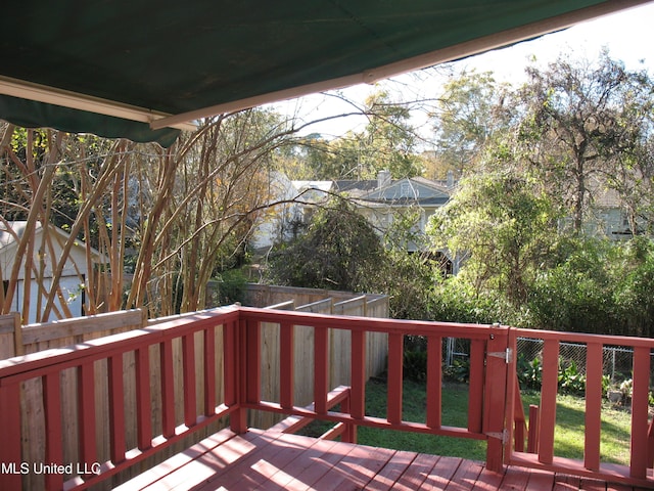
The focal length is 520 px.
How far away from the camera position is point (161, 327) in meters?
2.54

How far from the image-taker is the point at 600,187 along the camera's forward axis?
984 cm

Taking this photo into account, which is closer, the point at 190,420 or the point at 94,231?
the point at 190,420

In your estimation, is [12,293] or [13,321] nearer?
[13,321]

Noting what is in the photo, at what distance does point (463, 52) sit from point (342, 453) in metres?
2.13

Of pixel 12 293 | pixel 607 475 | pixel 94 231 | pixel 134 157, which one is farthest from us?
pixel 94 231

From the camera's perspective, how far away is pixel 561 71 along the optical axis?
974cm

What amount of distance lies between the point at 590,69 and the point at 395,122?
17.4ft

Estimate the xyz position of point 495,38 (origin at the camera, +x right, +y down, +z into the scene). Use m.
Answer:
(0.50, -0.62, 1.55)

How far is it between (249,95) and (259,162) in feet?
17.0

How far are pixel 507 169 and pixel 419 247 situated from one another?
195cm

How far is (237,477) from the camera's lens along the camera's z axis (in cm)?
255

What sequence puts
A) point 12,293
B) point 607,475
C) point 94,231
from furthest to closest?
1. point 94,231
2. point 12,293
3. point 607,475

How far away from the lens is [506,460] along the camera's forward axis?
257 centimetres

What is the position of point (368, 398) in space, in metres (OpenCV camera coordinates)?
(0.51, 1.90, 6.46)

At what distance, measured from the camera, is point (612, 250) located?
26.7 ft

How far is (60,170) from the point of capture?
579cm

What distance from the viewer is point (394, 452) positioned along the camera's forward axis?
2.83 metres

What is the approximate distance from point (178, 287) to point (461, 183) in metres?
4.96

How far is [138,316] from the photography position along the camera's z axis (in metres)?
3.48

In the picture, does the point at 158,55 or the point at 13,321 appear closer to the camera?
the point at 158,55

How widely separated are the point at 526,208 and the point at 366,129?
124 inches

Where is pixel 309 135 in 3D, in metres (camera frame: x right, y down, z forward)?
(-0.22, -1.37, 6.46)
